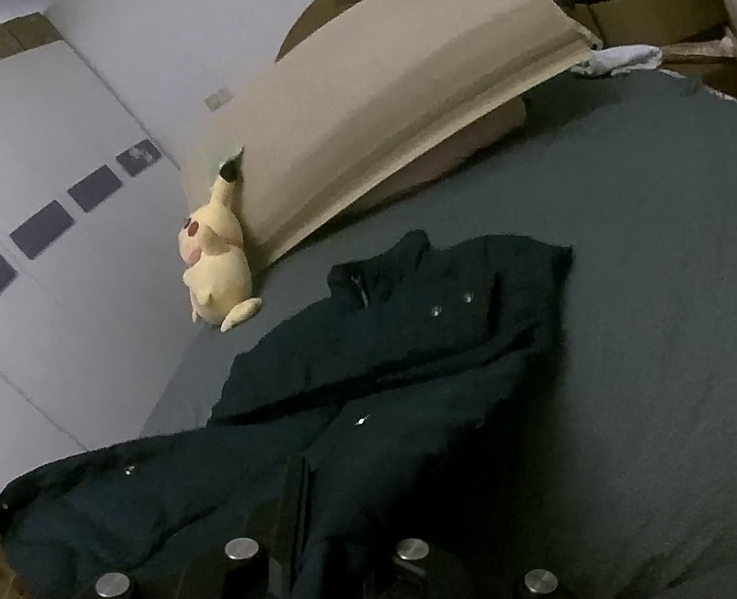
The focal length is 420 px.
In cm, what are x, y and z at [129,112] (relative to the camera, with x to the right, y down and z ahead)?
(-132.1, -113.9, 198.6)

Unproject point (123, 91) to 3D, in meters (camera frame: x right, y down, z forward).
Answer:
(-1.345, -1.258, 1.917)

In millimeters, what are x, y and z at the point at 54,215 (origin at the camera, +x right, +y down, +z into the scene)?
(-1331, -415, 1437)

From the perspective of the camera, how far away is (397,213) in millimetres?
855

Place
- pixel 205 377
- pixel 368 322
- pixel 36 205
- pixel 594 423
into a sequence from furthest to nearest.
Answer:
pixel 36 205 → pixel 205 377 → pixel 368 322 → pixel 594 423

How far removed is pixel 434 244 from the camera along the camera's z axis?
2.151ft

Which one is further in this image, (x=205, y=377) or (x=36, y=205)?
(x=36, y=205)

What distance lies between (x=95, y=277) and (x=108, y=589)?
6.093 ft

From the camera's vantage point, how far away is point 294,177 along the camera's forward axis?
3.075 ft

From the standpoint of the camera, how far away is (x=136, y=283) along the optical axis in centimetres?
171.8

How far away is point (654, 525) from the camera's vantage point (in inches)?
7.74

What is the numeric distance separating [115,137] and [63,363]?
1.273 m

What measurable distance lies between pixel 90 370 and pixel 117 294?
0.375m

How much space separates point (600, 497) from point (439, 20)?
33.61 inches

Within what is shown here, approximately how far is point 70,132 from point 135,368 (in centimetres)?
126.8

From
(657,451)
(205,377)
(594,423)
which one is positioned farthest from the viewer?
(205,377)

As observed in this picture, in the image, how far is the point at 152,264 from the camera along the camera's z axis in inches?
72.00

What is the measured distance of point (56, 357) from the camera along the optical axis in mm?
1278

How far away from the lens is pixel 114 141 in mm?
1838

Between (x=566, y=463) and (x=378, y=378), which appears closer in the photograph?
(x=566, y=463)

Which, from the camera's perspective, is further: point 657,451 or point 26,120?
point 26,120

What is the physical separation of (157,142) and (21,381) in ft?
5.118

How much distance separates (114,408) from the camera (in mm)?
1421
